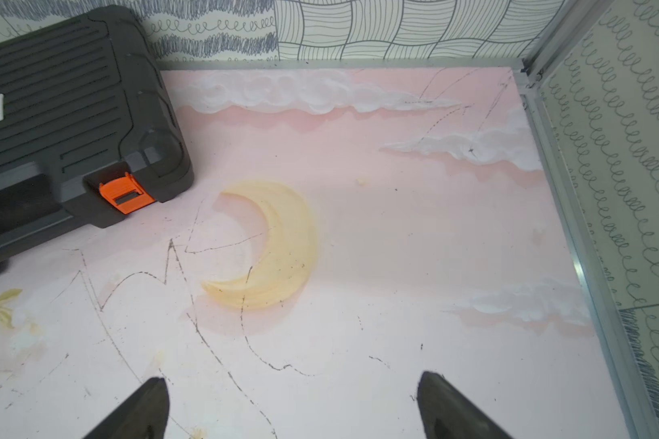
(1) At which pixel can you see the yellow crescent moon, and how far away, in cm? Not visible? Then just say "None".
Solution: (276, 243), 31.5 centimetres
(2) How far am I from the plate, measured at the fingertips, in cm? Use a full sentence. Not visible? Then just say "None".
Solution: None
